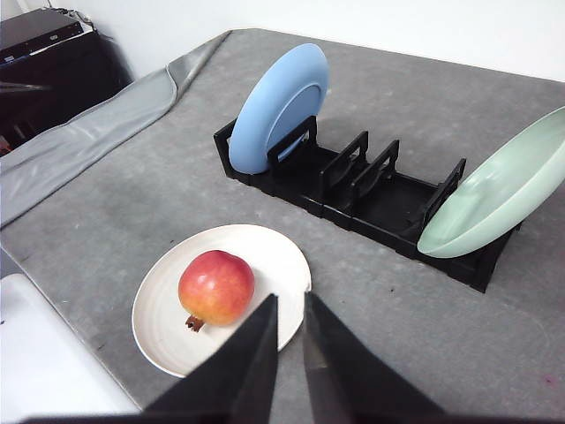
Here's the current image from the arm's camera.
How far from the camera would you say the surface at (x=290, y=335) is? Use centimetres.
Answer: 40.0 cm, roughly.
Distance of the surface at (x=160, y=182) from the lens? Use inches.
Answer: Its depth is about 25.3 in.
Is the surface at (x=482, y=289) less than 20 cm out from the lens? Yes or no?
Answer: no
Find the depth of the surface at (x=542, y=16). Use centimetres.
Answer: Close to 64.6 cm.
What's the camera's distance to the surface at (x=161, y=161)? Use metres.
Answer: Maybe 0.687 m.
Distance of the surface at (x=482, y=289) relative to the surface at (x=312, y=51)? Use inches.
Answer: Looks like 13.3 in.
